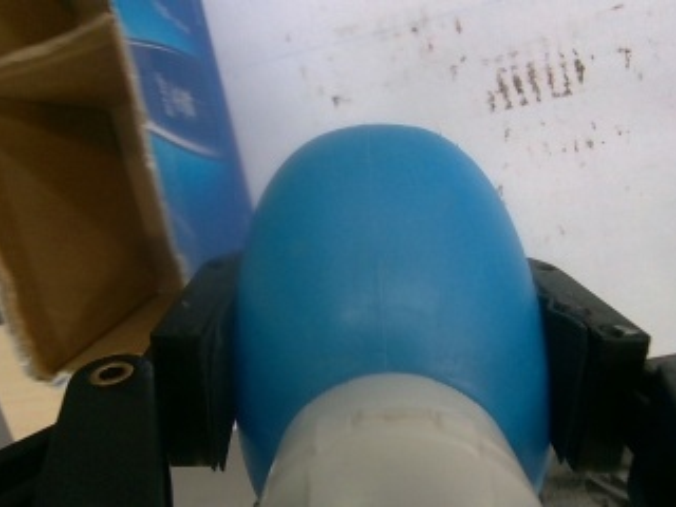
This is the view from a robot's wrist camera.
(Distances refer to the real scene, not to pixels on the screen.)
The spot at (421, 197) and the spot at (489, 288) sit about 19 millimetres from each other.
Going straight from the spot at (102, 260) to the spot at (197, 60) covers 150 millimetres.
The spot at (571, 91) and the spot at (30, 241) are 375 millimetres apart.
